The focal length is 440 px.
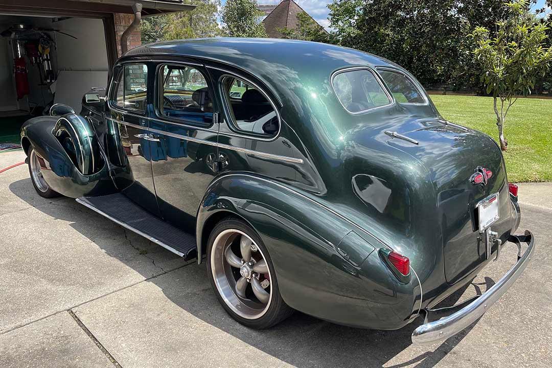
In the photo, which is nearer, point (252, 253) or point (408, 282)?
point (408, 282)

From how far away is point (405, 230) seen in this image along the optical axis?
8.11 feet

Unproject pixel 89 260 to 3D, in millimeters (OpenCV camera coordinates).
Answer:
(-1702, 701, 4008)

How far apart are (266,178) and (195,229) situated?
3.10ft

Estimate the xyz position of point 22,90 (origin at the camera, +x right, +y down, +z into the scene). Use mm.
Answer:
(-8264, -3060, 14352)

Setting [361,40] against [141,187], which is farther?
[361,40]

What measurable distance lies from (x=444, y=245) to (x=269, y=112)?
141 centimetres

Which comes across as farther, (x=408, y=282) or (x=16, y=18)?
(x=16, y=18)

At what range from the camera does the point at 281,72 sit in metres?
2.99

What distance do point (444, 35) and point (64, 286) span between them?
2333 centimetres

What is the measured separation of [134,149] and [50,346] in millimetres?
1922

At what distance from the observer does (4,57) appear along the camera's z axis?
15062mm

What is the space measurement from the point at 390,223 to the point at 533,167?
605cm

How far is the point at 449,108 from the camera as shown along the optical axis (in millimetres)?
15609

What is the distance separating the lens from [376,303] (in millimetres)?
2344

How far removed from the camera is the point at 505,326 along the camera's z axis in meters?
3.03

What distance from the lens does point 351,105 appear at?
10.1 feet

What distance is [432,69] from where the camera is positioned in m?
23.6

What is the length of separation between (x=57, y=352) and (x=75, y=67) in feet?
38.3

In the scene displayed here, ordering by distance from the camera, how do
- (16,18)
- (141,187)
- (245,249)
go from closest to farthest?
(245,249) → (141,187) → (16,18)

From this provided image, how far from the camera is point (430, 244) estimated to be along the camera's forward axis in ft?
8.18

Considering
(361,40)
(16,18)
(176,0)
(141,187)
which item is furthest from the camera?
(361,40)

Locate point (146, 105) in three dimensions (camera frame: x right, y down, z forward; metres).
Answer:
(-1.16, -0.70, 3.93)
